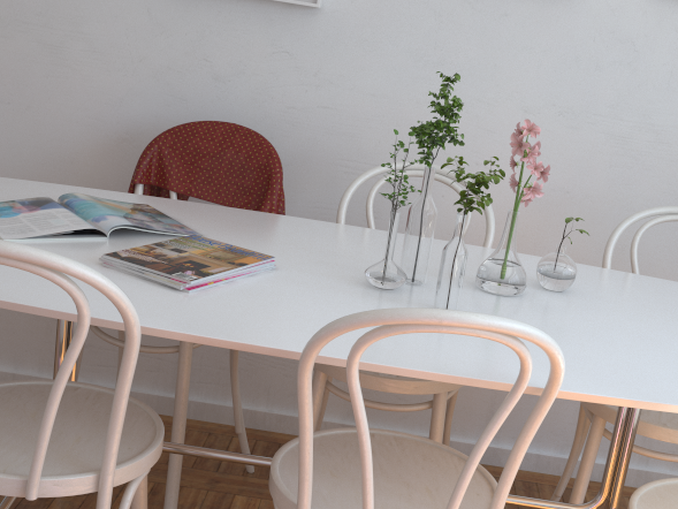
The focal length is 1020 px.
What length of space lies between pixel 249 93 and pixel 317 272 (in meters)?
1.03

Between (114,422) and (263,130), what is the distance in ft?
4.77

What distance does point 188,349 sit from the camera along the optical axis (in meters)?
2.43

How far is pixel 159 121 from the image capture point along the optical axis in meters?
2.93

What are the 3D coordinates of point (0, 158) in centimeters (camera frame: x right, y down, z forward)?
(-96, -27, 299)

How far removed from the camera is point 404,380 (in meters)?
2.22

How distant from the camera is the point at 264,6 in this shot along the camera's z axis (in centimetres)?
283

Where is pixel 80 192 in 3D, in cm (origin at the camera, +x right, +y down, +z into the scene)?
(-59, -14, 238)

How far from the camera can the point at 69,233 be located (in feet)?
6.61

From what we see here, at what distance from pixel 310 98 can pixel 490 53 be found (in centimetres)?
52

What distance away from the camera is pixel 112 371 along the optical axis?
123 inches

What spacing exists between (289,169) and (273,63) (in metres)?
0.30

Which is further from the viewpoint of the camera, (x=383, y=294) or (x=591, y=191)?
(x=591, y=191)

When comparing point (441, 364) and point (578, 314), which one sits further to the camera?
point (578, 314)

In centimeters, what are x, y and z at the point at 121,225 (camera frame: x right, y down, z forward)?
(-43, -6, 204)

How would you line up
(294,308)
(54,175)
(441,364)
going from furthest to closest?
1. (54,175)
2. (294,308)
3. (441,364)

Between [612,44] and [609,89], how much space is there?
12 cm

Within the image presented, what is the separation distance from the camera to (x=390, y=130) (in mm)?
2875

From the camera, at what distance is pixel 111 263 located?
1.84 meters

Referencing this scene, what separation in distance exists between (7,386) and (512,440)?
64.5 inches

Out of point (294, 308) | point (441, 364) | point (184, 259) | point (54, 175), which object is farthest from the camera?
point (54, 175)

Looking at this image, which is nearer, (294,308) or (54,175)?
(294,308)

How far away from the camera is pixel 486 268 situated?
2.03 metres
